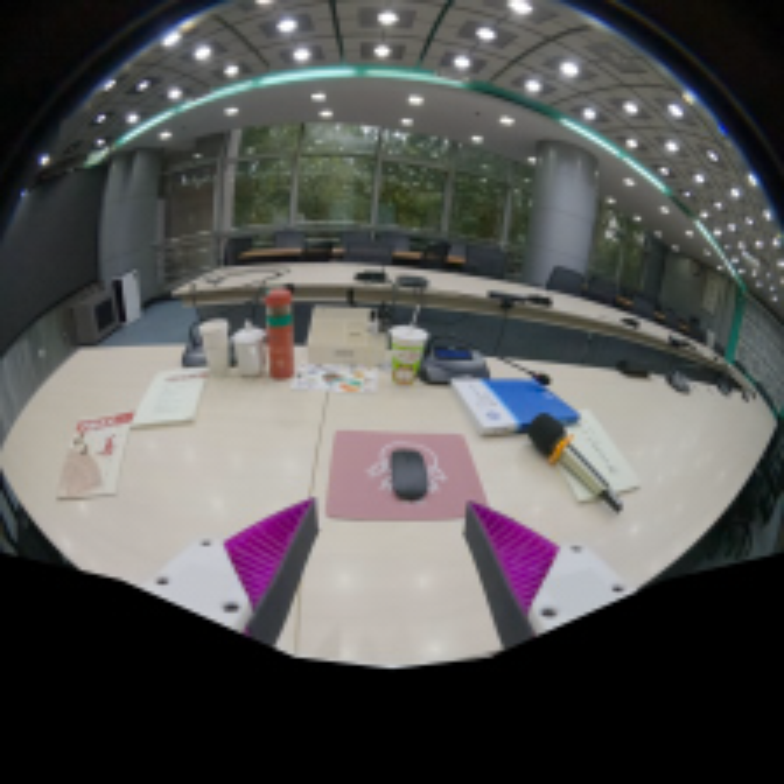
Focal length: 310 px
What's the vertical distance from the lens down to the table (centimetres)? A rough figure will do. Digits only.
39

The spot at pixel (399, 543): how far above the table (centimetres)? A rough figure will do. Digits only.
0

